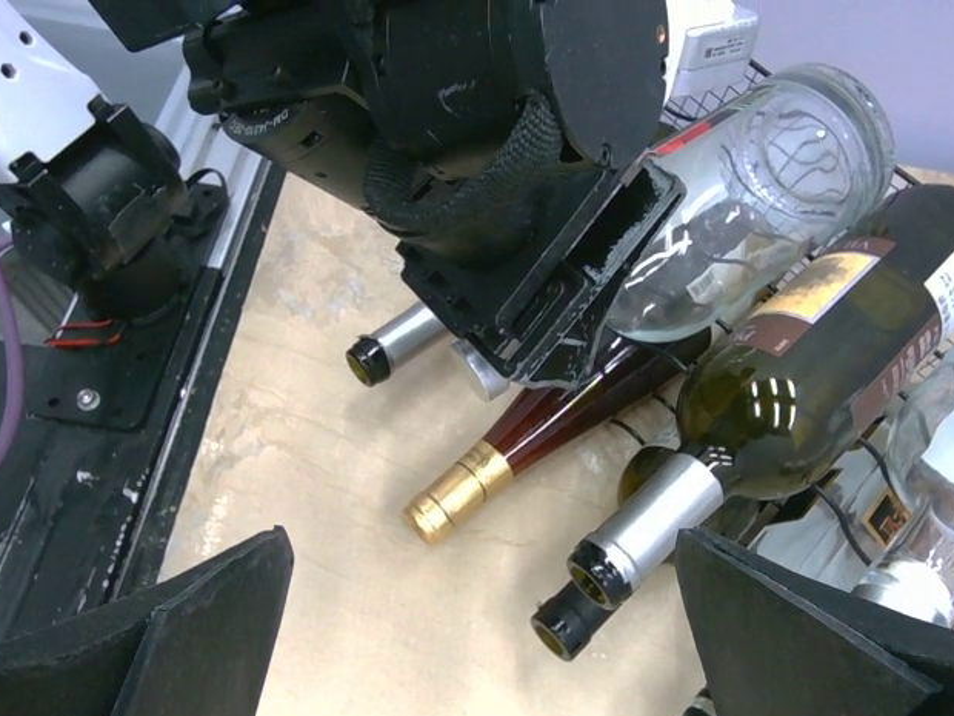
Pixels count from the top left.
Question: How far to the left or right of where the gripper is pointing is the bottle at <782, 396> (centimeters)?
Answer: 13 centimeters right

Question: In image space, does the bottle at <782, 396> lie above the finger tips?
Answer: yes

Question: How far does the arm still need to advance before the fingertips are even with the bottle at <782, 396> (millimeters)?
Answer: 118 millimeters

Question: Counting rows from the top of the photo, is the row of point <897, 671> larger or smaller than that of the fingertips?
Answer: larger

